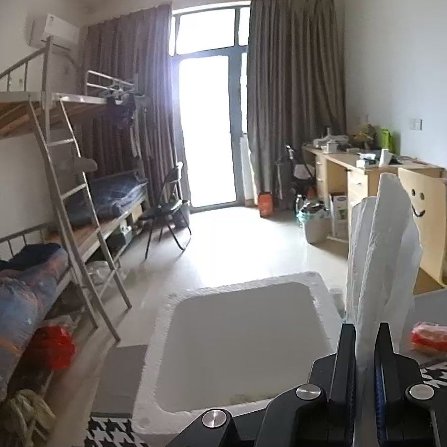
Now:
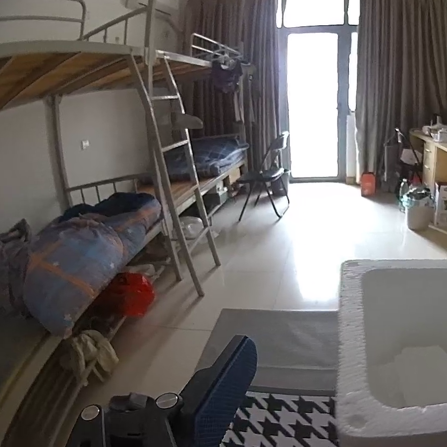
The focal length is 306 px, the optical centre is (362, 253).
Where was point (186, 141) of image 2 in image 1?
[84, 185]
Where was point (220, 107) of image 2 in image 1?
[118, 143]
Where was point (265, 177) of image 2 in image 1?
[164, 211]
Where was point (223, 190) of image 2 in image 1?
[127, 229]
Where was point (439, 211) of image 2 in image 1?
[336, 221]
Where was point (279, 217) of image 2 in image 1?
[183, 250]
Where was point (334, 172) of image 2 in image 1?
[232, 197]
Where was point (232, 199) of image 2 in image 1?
[137, 238]
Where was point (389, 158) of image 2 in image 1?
[283, 176]
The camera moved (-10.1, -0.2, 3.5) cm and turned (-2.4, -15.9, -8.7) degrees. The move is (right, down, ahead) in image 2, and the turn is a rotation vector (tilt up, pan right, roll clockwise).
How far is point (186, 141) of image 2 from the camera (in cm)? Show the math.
In image 1: (84, 185)
Lens distortion: too large to triangulate
Depth by eye: about 143.0 cm
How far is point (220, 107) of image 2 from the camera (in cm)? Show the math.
In image 1: (118, 143)
Lens distortion: too large to triangulate
Depth by eye: about 278.4 cm
